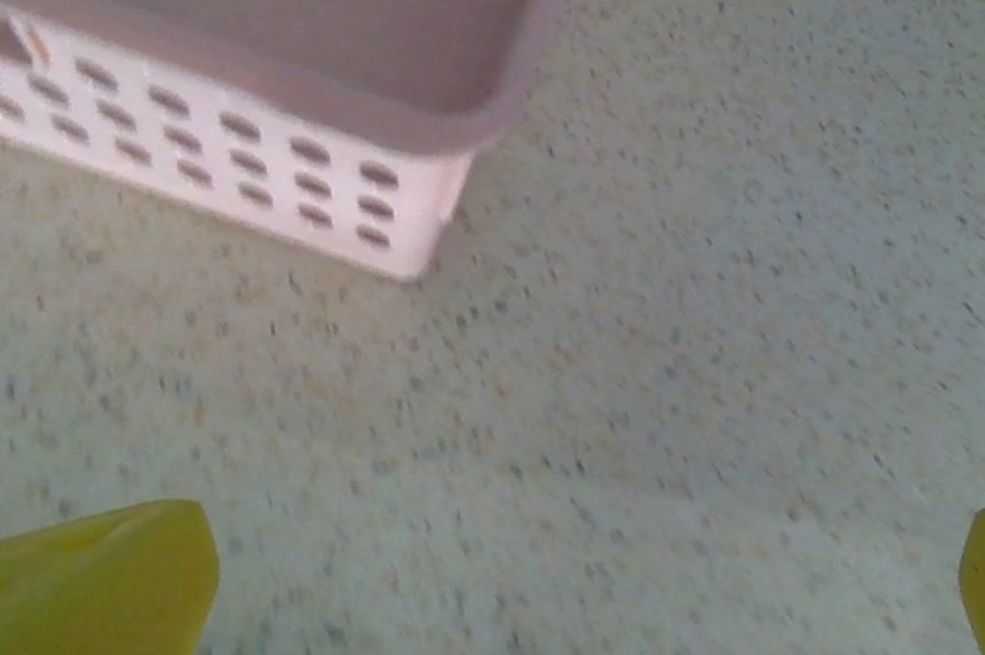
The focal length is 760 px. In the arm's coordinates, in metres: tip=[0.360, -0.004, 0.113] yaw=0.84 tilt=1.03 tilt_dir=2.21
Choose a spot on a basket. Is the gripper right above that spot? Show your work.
Basket: pixel (270, 14)
Spot straight below the gripper: (453, 618)
Gap right in the image ~ -0.075 m
Gap up in the image ~ 0.169 m
Image right, in the arm's axes = (cos(yaw), sin(yaw)) = (cos(0.84), sin(0.84)) = (0.667, 0.745)
Image up, in the arm's axes = (-sin(yaw), cos(yaw)) = (-0.745, 0.667)
Move = gap right * image right + gap up * image up = -0.075 * (0.667, 0.745) + 0.169 * (-0.745, 0.667) = (-0.176, 0.057) m
New position = tip + move = (0.360, -0.004) + (-0.176, 0.057) = (0.184, 0.053) m
Length of the move = sqrt((-0.176)**2 + 0.057**2) = 0.185 m
Lined up (within 0.02 m)? 0.185 >= 0.02, so no
